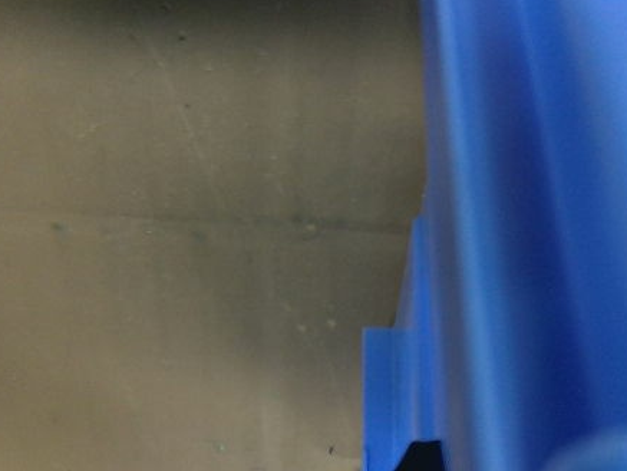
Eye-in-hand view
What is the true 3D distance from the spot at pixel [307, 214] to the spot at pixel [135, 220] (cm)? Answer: around 7.3 centimetres
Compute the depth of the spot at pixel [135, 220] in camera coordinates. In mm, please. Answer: around 291 millimetres
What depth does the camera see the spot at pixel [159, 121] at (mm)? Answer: around 271 millimetres
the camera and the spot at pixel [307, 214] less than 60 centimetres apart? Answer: yes
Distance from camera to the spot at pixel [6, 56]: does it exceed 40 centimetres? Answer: no
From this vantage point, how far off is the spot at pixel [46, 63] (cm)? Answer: around 26.3 centimetres
